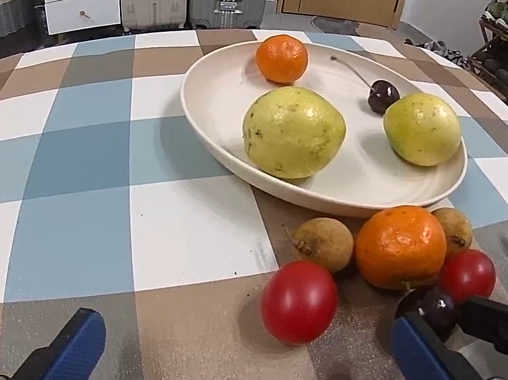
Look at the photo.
Input: If objects are stored in an array ordered by image column, with index 0 at the left, which gets the last index: the red tomato at (298, 302) or the dark cherry at (435, 305)?
Output: the dark cherry
Input: To pass between the red tomato at (298, 302) and the dark cherry at (435, 305) without going around either, which side of the red tomato at (298, 302) should the fingers skim past, left or right?
Output: right
Input: Nudging the round white plate at (367, 179) so it sits nearer the image's vertical centre line means moving it which way, right or left?
Output: left
Input: If you cut the photo in half but wanted to keep the part of the round white plate at (367, 179), which half would you keep, left or right?
Output: right
